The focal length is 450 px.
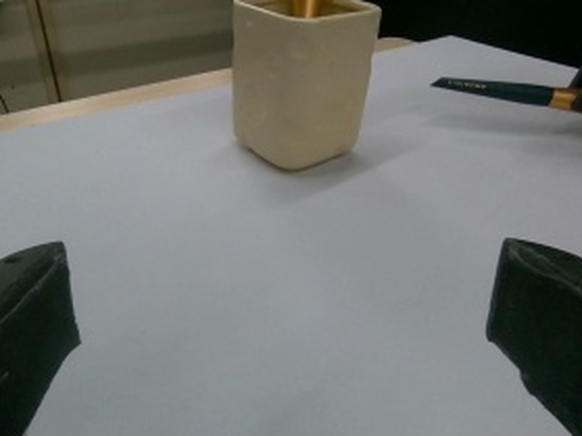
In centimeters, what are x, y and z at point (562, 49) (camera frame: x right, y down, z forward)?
(52.9, -33.3, 96.8)

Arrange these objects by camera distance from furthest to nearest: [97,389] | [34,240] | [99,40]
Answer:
[99,40] → [34,240] → [97,389]

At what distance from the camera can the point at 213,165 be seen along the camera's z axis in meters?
0.343

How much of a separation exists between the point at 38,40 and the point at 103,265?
130.2 cm

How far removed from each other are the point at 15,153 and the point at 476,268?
0.339m

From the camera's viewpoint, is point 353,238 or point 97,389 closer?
point 97,389

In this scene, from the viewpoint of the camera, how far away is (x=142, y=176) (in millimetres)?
323

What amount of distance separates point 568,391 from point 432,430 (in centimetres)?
11.9

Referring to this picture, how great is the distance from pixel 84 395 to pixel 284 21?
233 mm

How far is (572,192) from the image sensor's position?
0.350 metres

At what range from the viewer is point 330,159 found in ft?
1.196

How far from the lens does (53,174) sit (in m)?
0.316

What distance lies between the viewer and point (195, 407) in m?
0.180

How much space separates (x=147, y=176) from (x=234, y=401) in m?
0.194

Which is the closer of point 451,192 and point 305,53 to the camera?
point 305,53

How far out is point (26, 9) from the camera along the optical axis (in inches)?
46.82

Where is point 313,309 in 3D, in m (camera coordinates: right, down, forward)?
(0.011, 0.047, 0.231)

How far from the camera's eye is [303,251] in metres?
0.269

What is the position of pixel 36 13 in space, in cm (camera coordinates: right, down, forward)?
(-72.0, -58.1, 121.2)

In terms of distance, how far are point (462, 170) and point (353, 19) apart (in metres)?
0.146

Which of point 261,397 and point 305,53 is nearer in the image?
point 261,397

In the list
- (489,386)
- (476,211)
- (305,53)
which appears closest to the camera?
(489,386)

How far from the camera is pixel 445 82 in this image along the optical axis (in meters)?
0.450
